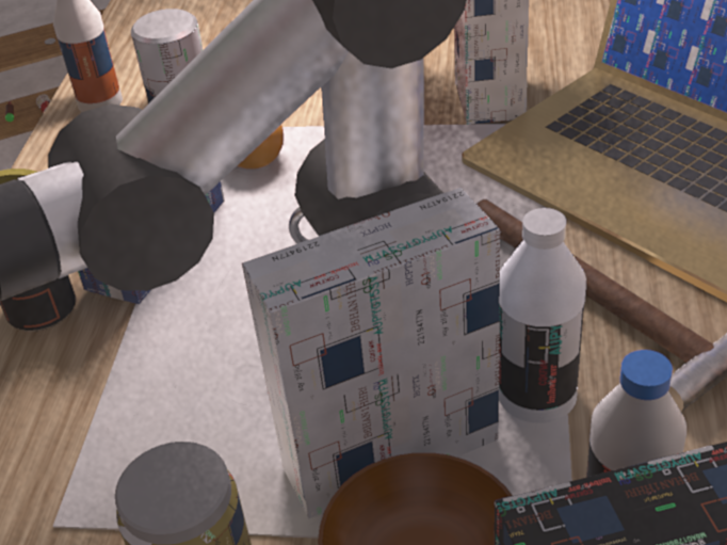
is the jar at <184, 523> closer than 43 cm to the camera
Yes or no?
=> No
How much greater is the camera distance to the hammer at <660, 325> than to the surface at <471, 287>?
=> 16.5 cm
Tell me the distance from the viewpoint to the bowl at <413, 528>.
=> 77.0 cm
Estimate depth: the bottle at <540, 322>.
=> 76.7 cm
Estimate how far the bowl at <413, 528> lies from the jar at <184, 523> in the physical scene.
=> 18.3 cm
